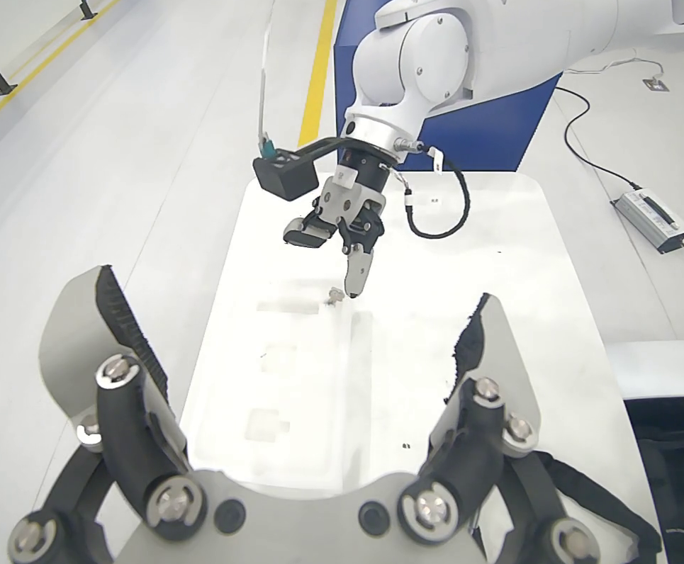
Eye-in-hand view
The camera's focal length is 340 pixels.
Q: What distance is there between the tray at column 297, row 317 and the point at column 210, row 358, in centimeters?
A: It's about 13.8 centimeters.
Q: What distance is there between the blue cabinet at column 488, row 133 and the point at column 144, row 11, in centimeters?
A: It's about 393.9 centimeters.
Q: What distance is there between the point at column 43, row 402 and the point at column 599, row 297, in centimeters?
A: It's about 197.0 centimeters.
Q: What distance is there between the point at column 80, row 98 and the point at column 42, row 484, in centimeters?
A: It's about 247.4 centimeters.
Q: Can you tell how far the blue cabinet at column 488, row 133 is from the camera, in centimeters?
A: Looks like 71.7 centimeters.
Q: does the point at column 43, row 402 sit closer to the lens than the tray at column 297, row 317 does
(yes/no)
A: no
